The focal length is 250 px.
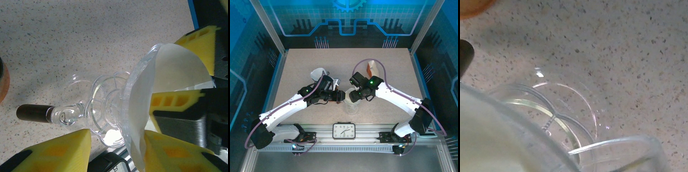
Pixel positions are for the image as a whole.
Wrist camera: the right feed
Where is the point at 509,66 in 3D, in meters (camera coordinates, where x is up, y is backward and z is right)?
(0.018, -0.243, -0.063)

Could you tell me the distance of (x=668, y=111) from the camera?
0.229 meters

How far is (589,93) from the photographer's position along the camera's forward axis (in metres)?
0.236

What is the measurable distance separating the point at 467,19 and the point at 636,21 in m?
0.161

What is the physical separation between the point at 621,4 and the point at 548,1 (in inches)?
2.66

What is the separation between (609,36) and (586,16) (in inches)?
1.12

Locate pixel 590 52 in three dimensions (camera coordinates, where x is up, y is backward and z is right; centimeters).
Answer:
(3.1, -23.5, 1.5)

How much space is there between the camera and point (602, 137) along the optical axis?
23.6 centimetres

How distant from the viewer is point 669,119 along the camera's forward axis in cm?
22.9

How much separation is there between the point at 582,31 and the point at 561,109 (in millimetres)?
76

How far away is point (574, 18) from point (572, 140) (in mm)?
115

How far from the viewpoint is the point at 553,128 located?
0.790ft

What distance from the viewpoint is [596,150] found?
232 mm

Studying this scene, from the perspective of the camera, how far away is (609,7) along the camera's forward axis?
232mm

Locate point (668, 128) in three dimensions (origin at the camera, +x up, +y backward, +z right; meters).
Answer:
(-0.040, -0.230, 0.090)

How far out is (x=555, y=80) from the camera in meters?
0.239

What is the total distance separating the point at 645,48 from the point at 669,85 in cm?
4.1

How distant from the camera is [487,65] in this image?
245mm
